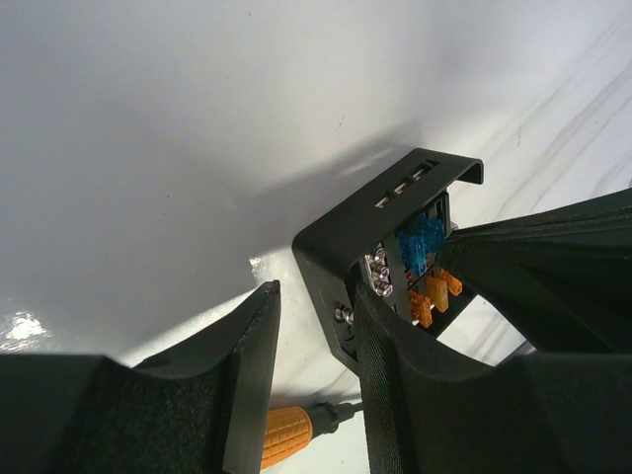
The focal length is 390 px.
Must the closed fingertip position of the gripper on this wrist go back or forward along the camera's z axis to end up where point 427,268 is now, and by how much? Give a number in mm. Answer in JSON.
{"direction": "forward", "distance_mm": 36}

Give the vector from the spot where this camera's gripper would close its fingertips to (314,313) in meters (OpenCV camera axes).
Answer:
(0.005, 0.017, 0.033)

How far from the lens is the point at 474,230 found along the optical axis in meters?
0.156

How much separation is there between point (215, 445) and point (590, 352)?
130mm

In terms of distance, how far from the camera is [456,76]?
19.0cm

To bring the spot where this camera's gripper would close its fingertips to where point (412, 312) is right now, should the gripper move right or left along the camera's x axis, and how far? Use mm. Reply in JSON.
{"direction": "right", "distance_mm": 53}

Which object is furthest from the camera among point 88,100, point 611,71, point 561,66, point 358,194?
point 611,71

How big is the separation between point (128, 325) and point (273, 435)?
0.262 ft

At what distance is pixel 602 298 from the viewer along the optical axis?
0.121 meters

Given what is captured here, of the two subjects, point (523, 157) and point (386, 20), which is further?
point (523, 157)

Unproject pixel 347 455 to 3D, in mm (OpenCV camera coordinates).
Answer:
(20, 142, 252)

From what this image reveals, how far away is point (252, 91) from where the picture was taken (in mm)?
126

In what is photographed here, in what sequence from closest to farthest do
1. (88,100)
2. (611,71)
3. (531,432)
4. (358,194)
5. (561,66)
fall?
(531,432), (88,100), (358,194), (561,66), (611,71)

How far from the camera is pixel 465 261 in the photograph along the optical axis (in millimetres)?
153

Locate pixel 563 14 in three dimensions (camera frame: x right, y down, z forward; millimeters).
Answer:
(152, -138, 236)

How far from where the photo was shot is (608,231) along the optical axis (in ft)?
0.375

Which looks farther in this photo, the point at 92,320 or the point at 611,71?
the point at 611,71

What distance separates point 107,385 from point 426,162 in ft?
0.541

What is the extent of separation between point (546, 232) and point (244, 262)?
0.351ft

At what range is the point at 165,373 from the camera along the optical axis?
6.4cm

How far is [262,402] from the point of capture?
111 millimetres

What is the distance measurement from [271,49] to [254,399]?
10.6 centimetres

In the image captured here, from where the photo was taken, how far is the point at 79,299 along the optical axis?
11.4cm

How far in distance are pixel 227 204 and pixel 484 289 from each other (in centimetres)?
10.5

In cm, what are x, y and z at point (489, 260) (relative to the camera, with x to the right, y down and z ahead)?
(6.5, 0.8, 14.5)

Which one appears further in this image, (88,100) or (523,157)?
(523,157)

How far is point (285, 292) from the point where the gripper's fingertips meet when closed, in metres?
0.019
